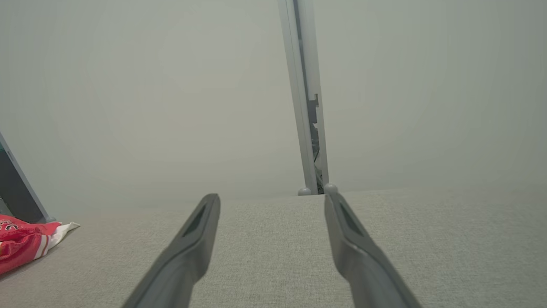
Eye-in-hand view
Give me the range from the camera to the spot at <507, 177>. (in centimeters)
Approx. 69.4 centimeters
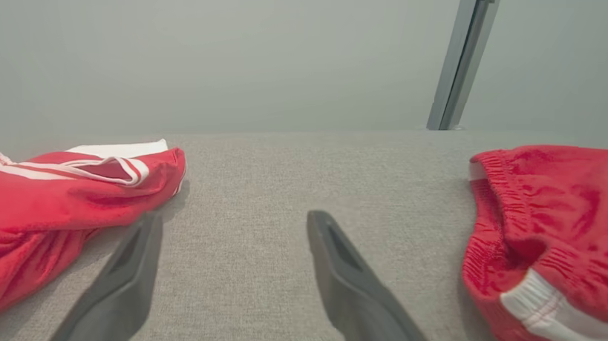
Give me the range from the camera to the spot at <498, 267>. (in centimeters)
Approx. 24.4 centimeters
